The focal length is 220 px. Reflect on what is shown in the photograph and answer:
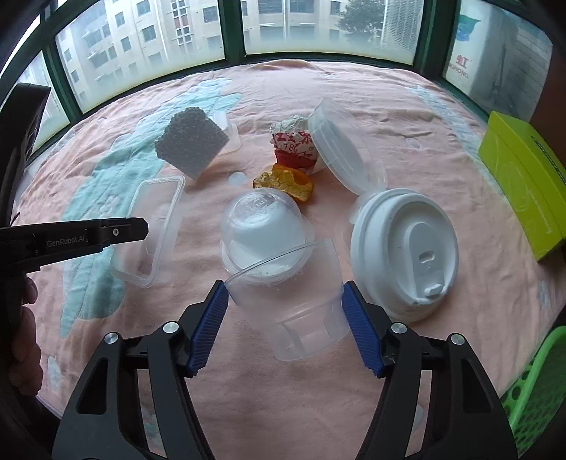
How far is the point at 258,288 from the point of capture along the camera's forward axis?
0.379 ft

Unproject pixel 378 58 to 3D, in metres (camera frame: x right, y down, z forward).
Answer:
(0.299, -0.546, 0.489)

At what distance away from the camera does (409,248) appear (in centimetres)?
11.7

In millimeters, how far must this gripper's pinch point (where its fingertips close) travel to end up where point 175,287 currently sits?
86

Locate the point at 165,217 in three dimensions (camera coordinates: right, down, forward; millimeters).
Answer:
(-113, -11, 184)

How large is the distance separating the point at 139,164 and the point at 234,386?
0.906ft

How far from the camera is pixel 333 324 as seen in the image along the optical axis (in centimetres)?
11.5

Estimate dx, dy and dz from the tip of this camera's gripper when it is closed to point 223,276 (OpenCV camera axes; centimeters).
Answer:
(-4.6, -0.2, 2.1)

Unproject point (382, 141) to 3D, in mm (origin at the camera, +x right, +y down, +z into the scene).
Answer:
(122, -110, 237)

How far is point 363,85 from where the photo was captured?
1.166 ft

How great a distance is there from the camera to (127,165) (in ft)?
0.78

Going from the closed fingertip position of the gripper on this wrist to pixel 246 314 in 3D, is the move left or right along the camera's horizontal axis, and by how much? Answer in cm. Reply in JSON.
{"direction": "left", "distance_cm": 2.4}

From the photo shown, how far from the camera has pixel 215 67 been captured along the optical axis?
452 millimetres

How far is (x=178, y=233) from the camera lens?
6.78 inches

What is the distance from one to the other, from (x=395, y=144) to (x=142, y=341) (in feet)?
0.98

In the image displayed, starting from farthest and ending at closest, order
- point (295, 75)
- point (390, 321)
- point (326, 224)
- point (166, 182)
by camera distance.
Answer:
point (295, 75)
point (166, 182)
point (326, 224)
point (390, 321)

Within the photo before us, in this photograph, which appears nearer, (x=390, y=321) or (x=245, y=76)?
(x=390, y=321)

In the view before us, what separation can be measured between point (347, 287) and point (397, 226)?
4.9cm

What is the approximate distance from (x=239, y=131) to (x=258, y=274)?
20.6cm

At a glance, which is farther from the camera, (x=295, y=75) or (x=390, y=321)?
(x=295, y=75)

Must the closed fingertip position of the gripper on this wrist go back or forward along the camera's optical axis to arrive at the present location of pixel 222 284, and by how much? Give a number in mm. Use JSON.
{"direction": "back", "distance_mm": 18}

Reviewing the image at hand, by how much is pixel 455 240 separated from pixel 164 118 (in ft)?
1.44

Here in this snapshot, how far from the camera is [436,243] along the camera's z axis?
12.1 cm

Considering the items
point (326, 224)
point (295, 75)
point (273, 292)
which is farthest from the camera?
point (295, 75)

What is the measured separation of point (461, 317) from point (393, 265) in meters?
0.09

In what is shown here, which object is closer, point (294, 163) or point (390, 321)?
point (390, 321)

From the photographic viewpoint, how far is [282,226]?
13.6cm
